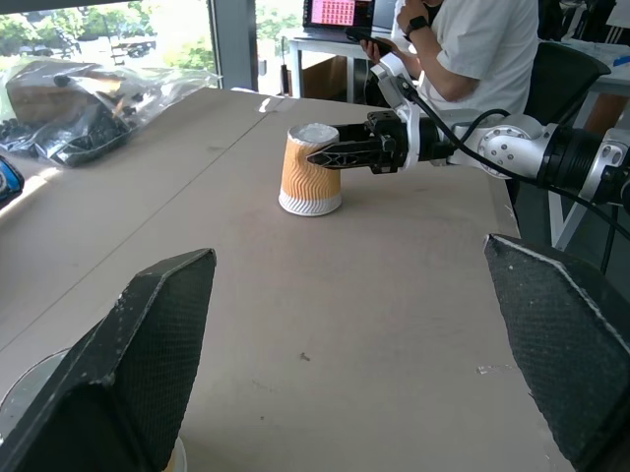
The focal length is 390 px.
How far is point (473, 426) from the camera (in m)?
0.24
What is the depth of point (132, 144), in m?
0.56
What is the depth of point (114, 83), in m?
0.59
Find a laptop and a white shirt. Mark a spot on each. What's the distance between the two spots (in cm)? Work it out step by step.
Laptop: pixel (327, 17), depth: about 153.4 cm
White shirt: pixel (486, 36), depth: about 94.4 cm
Difference across the image: about 53.2 cm
Depth difference = 153.4 - 94.4 = 59.0 cm
Total distance = sqrt(difference across the image^2 + depth difference^2) = sqrt(53.2^2 + 59.0^2) = 79.4 cm
